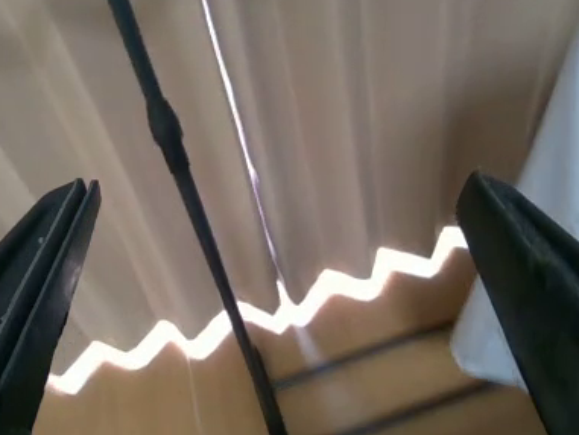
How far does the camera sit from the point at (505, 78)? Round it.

About 89 cm.

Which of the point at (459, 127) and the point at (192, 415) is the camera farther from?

The point at (192, 415).

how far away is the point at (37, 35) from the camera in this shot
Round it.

About 60 cm.

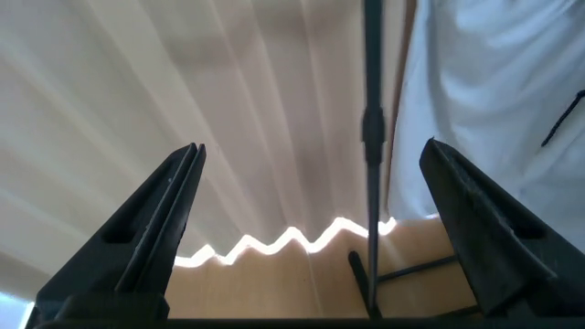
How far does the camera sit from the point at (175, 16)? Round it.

About 43 cm.

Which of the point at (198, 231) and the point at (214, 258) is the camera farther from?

The point at (214, 258).

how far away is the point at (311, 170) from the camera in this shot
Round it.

About 74 cm.

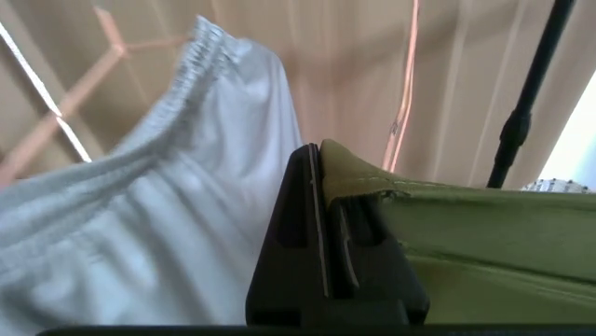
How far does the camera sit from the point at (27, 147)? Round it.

About 39 cm.

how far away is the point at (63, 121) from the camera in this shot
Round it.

About 40 cm.

